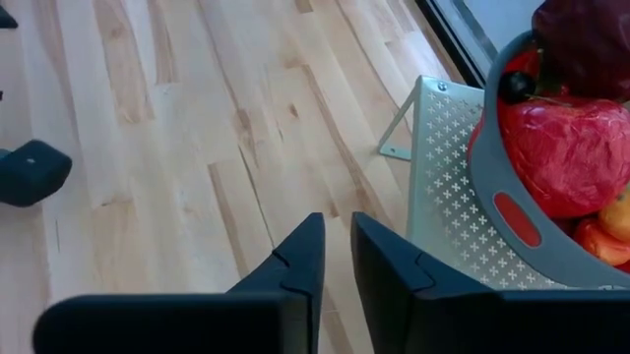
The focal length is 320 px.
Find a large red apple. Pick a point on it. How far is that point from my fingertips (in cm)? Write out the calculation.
Where the fingertips would meet: at (345, 229), depth ≈ 10.9 cm
Large red apple: at (561, 143), depth ≈ 17.7 cm
Forward = object depth - fingertip depth = 17.7 - 10.9 = 6.8 cm
Right of the fingertips ≈ 12.7 cm
Down from the fingertips ≈ -3.6 cm
Distance = √(forward² + right² + down²) = √(6.8² + 12.7² + (-3.6)²) = 14.8 cm
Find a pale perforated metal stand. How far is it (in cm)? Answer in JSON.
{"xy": [438, 187], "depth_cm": 26.9}
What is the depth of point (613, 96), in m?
0.189
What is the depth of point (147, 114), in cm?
39.9
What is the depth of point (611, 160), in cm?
17.2
